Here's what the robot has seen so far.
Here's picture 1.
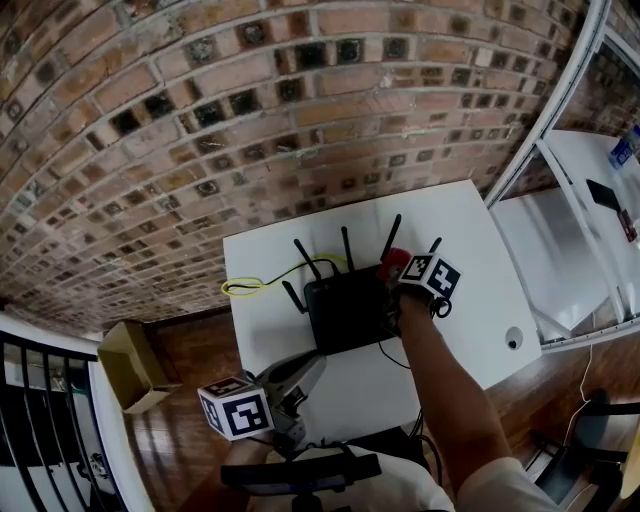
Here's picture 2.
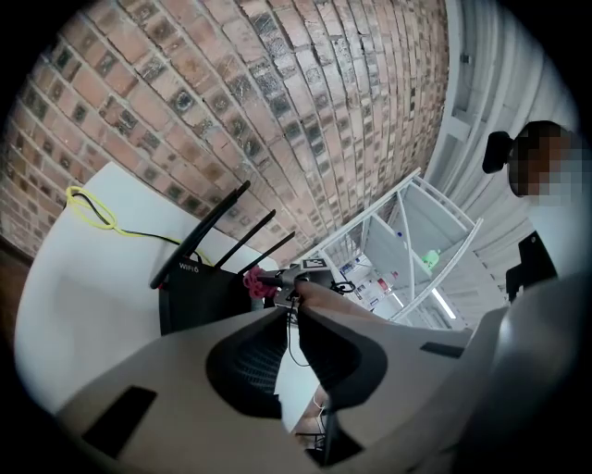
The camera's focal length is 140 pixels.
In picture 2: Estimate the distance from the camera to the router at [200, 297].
20.4 cm
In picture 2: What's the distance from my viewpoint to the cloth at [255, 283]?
32.3 cm
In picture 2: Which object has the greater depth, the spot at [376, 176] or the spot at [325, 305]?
The spot at [376, 176]
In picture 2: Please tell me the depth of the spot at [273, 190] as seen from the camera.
48.2 cm
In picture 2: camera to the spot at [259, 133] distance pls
32.3 cm
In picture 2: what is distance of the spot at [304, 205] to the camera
62.1 cm
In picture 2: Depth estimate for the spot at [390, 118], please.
44.9 cm
